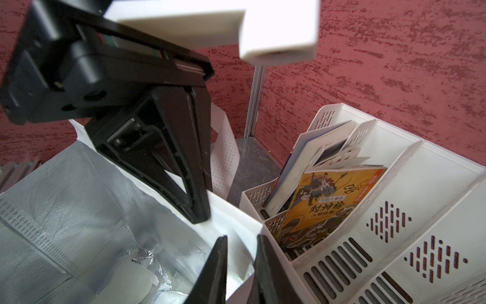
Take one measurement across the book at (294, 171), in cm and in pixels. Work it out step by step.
Physical span ≈ 23.4 cm
Edges: (267, 200), (339, 124)
Span in the image = sqrt((339 - 267)^2 + (200 - 124)^2) = 105 px
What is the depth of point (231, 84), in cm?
66.1
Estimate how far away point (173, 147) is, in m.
0.093
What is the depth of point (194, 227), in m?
0.128
